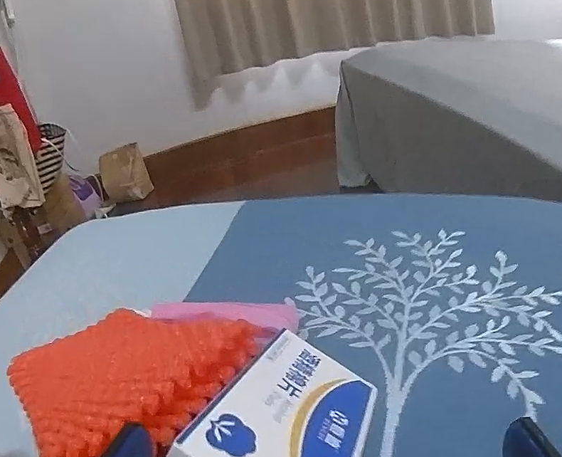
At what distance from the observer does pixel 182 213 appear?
1.541ft

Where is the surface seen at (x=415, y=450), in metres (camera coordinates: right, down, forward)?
(0.063, 0.105, 0.182)

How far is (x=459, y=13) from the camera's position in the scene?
75.66 inches

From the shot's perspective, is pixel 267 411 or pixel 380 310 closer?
pixel 267 411

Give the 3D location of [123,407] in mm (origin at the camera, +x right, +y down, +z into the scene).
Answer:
(-60, 63, 145)

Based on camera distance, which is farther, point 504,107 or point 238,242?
point 504,107

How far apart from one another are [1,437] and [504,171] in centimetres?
79.9

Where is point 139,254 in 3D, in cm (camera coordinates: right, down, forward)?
(-14.1, 2.2, 41.9)

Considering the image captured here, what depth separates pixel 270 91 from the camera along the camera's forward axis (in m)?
2.09

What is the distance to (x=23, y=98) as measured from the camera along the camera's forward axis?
1.25 meters

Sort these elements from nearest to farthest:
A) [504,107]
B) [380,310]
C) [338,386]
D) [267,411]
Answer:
[267,411]
[338,386]
[380,310]
[504,107]

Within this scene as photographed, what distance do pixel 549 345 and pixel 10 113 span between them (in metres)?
1.52

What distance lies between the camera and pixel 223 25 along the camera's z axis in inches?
71.49

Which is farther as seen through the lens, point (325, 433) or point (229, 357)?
point (229, 357)

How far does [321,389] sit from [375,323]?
0.11m

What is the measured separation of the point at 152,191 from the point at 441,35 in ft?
5.44

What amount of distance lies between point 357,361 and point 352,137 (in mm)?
1466

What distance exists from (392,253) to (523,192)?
47.3 cm

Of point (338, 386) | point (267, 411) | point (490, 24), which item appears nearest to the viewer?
point (267, 411)

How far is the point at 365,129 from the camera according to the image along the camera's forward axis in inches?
59.16

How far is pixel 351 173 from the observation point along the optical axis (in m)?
1.65

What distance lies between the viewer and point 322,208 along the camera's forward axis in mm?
406

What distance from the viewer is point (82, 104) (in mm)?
1939
